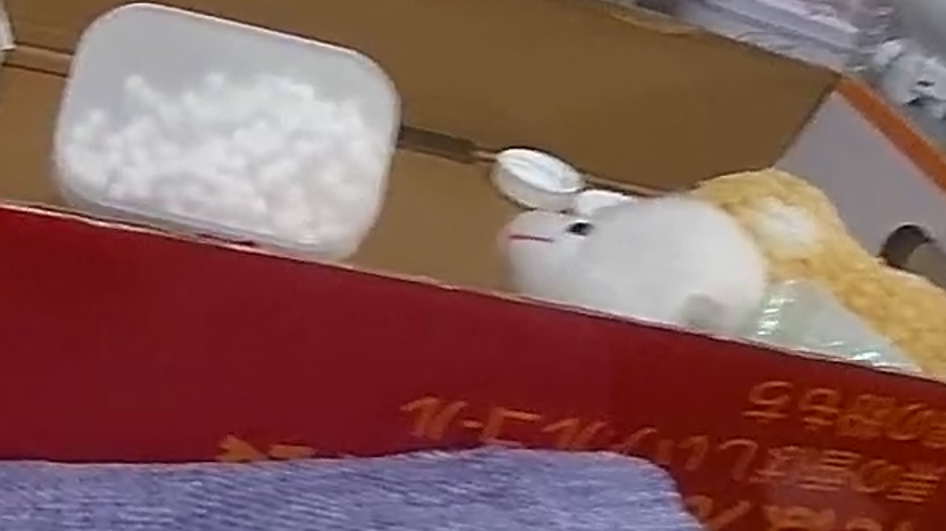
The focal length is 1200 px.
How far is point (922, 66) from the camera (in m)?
0.704
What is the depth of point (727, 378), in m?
0.211
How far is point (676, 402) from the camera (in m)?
0.212
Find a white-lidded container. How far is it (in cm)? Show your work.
Pixel: (197, 122)
Endpoints: (63, 94), (388, 166)
Size in the image = √((388 - 63)² + (166 - 94)²) = 333 px
True size ≈ 6.6 cm
Distance from the camera = focal length · true size / size in the image = 1200 · 6.6 / 333 = 23.8 cm
